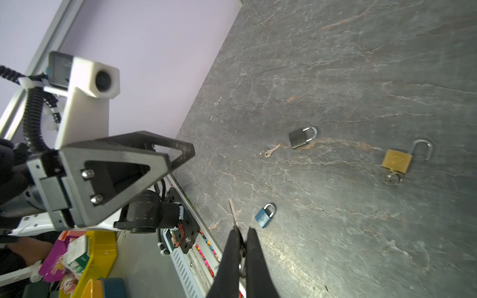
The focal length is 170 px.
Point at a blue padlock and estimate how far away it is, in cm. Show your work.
Location: (263, 218)
Endpoints: (258, 223), (274, 204)
Size in the image = √((274 − 258)² + (223 − 204)²) = 25 px
Actual size ≈ 4.6 cm
Distance = focal length × actual size / size in the image = 170 × 4.6 / 25 = 31.3 cm
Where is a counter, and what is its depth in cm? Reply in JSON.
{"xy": [361, 64], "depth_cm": 29.8}
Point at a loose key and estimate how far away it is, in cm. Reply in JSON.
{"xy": [268, 153], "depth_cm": 36.2}
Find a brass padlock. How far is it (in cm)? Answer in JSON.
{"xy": [396, 159], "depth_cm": 22.1}
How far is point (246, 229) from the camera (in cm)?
33.8
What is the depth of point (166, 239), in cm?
48.9
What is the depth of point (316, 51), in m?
0.369
